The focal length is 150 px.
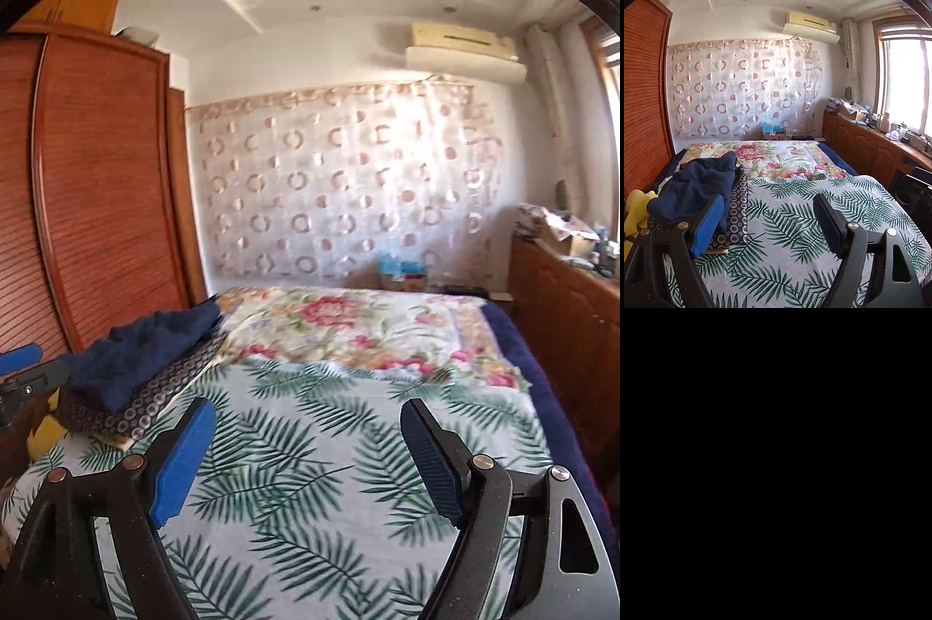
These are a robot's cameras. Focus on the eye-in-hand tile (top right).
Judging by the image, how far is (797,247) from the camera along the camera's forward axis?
0.246m

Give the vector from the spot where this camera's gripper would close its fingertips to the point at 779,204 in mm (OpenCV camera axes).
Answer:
(14, 89, 229)

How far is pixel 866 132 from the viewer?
1.443 m

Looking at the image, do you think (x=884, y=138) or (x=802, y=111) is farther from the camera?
(x=802, y=111)

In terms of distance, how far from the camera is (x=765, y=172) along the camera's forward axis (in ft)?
3.158

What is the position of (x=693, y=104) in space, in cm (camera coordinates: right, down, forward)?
(-115.7, -69.9, 169.8)

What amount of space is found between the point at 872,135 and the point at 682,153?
74.44 inches

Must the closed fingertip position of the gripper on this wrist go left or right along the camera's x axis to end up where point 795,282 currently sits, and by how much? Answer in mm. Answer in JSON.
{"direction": "right", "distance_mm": 45}

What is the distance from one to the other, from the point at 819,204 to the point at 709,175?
0.284 m

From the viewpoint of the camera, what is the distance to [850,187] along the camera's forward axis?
42.7 cm

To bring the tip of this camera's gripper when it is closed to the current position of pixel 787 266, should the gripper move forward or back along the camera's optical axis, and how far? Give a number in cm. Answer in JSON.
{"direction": "forward", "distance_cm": 7.9}

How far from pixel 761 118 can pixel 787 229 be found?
6.263 feet

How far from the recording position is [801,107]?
2104 millimetres

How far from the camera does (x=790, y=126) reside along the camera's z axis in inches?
86.32

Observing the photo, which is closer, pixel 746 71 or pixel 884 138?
pixel 884 138

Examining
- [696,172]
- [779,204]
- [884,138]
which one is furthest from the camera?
[884,138]

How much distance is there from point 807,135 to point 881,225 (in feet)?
6.853

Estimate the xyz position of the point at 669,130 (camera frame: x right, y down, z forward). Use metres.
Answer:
(-0.929, -0.218, 0.999)

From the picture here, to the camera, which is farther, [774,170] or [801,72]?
[801,72]

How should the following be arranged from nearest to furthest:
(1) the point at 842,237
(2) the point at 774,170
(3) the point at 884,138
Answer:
(1) the point at 842,237, (2) the point at 774,170, (3) the point at 884,138

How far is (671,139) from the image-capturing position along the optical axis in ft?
3.405

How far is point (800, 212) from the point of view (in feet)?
1.105

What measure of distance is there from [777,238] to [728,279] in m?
0.132

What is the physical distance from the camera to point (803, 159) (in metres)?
1.205

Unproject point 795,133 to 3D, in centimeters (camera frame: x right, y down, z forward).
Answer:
(27.3, -31.6, 223.9)

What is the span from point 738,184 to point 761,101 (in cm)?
181.7

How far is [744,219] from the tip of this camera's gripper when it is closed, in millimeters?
155
